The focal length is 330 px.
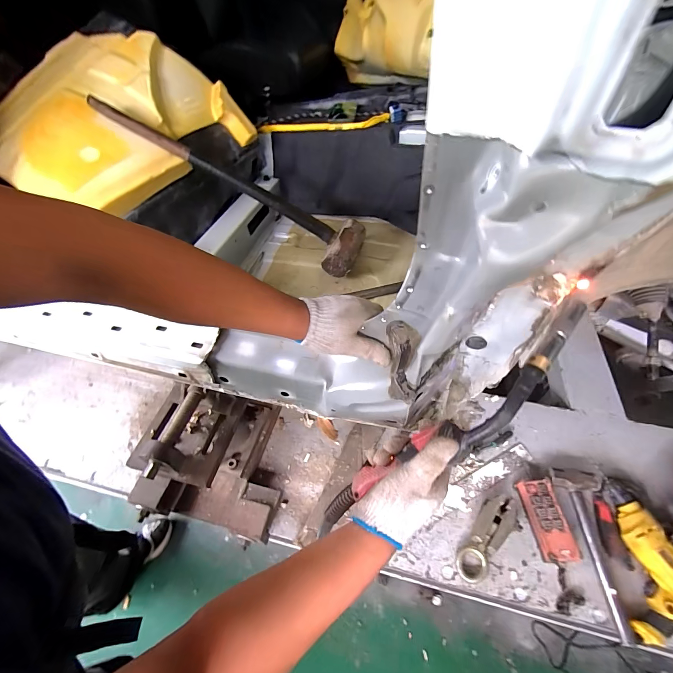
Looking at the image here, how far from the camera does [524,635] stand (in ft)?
3.315

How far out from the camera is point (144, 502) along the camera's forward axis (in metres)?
0.762

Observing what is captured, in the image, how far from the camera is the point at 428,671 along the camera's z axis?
3.133ft

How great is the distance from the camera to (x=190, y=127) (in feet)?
2.535

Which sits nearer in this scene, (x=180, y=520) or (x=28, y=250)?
(x=28, y=250)

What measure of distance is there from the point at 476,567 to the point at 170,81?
128.7 centimetres

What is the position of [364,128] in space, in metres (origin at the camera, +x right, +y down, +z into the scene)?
(0.073, -0.547, 0.870)

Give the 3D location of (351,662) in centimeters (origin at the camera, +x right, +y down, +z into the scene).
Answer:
(4.6, 96.3, 97.7)

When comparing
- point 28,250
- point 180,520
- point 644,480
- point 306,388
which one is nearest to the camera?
point 28,250

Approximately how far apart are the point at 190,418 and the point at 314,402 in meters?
0.276

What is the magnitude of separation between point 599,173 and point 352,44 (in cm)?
141.2

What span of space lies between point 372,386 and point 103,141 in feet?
2.372

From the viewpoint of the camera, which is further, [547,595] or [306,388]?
[547,595]

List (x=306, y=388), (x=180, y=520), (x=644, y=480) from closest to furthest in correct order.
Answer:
1. (x=306, y=388)
2. (x=644, y=480)
3. (x=180, y=520)

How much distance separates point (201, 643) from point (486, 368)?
1.557 feet

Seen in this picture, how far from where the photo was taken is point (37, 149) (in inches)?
25.90

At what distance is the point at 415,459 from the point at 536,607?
0.600 m

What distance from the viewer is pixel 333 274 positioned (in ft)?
2.521

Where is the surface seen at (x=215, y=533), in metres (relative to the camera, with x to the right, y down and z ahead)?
(-0.452, 0.733, 1.233)

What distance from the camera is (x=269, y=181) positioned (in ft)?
3.264

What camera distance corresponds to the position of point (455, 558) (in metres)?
0.719

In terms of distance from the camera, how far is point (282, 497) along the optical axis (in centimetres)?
80.4

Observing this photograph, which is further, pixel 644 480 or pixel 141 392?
pixel 141 392
